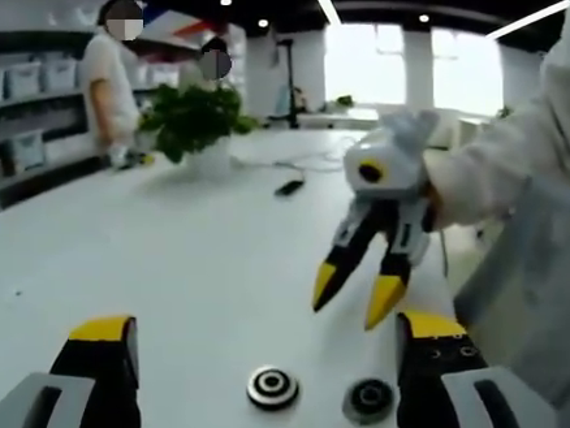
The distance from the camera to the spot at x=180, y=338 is 0.261 m.
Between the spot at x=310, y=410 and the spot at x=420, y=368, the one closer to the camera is the spot at x=420, y=368.
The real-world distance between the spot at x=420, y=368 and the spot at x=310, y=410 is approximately 0.167 m.
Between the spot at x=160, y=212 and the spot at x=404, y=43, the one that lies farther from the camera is the spot at x=404, y=43.
